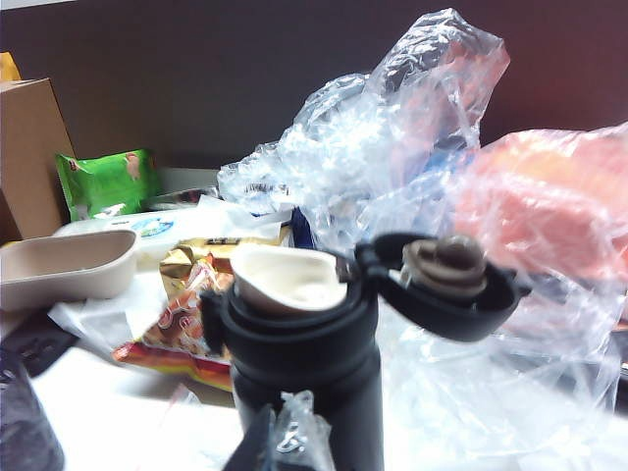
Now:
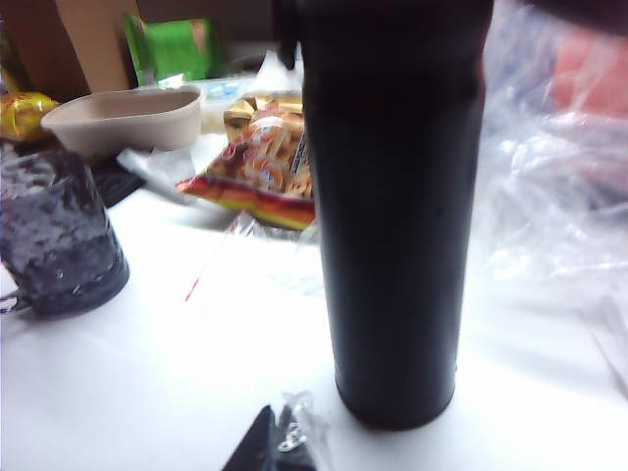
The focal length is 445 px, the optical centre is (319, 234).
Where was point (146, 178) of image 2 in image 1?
[80, 335]
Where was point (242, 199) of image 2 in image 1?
[179, 366]
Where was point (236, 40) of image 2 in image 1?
[171, 167]
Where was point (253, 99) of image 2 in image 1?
[189, 249]
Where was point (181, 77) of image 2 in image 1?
[115, 210]
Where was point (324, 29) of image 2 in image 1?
[243, 354]
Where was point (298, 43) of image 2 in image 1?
[223, 348]
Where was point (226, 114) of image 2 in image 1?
[161, 265]
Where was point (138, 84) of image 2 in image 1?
[71, 220]
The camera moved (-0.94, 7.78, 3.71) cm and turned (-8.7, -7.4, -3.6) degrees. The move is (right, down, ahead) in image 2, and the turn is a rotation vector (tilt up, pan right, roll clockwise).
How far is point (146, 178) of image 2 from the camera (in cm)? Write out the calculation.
Same point in image 1: (80, 335)
Lens distortion: small
With the camera's turn undone = (80, 335) rotated by (8.7, 7.4, 3.6) degrees = (150, 250)
Disparity in y = 250 − 178 = 72 px
Pixels from centre = 250 − 234 = 16 px
Depth = (focal length × move down − pixels from centre × move ahead) / disparity = (445 × 7.78 − 16 × 3.71) / 72 = (3462.1 − 59.36) / 72 = 3402.74 / 72 = 47.3 cm
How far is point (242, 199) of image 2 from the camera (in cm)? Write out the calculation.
Same point in image 1: (179, 366)
Lens distortion: small
With the camera's turn undone = (179, 366) rotated by (8.7, 7.4, 3.6) degrees = (238, 285)
Disparity in y = 285 − 199 = 86 px
Pixels from centre = 285 − 234 = 51 px
Depth = (focal length × move down − pixels from centre × move ahead) / disparity = (445 × 7.78 − 51 × 3.71) / 86 = (3462.1 − 189.21) / 86 = 3272.89 / 86 = 38.1 cm
